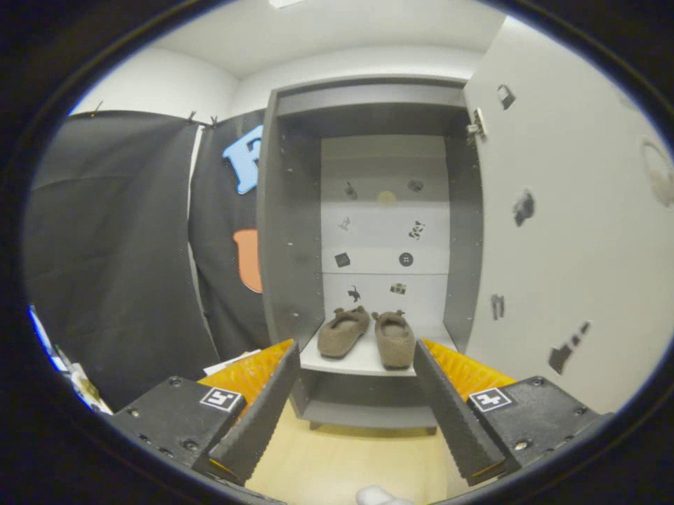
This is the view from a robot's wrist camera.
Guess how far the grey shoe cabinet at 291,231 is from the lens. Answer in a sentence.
The estimated depth of the grey shoe cabinet at 291,231 from the camera is 472 mm.

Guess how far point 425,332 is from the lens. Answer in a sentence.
The estimated depth of point 425,332 from the camera is 565 mm.

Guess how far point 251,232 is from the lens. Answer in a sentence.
The estimated depth of point 251,232 from the camera is 934 mm.

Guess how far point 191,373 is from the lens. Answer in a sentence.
The estimated depth of point 191,373 from the camera is 823 mm.

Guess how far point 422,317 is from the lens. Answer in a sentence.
The estimated depth of point 422,317 from the camera is 627 mm.

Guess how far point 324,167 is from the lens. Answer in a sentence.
The estimated depth of point 324,167 from the camera is 657 mm.

